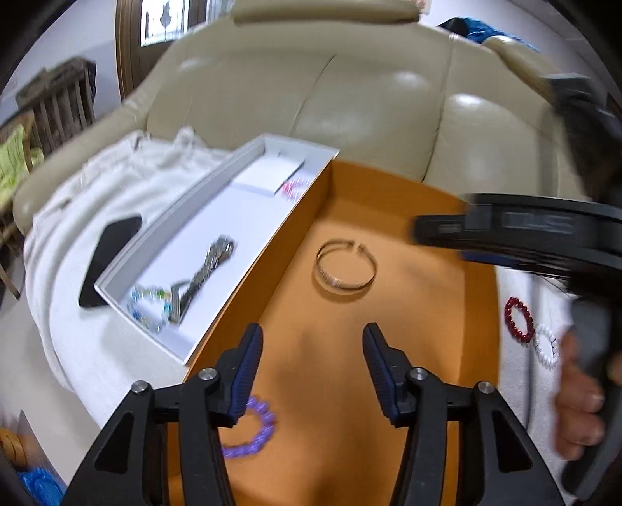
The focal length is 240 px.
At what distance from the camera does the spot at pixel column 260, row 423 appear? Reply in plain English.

The spot at pixel column 260, row 423 sits about 14.8 centimeters away.

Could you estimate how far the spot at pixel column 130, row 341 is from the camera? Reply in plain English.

Roughly 18.2 centimeters from the viewpoint.

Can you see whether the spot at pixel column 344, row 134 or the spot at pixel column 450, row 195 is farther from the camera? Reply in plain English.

My answer is the spot at pixel column 344, row 134.

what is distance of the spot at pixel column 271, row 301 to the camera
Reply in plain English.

Somewhere near 21.8 centimeters.

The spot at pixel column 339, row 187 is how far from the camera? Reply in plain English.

That's 30.4 centimeters.

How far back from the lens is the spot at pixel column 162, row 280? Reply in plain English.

21.7 centimeters, roughly.

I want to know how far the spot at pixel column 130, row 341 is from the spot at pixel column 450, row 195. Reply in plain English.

roughly 39.3 centimeters

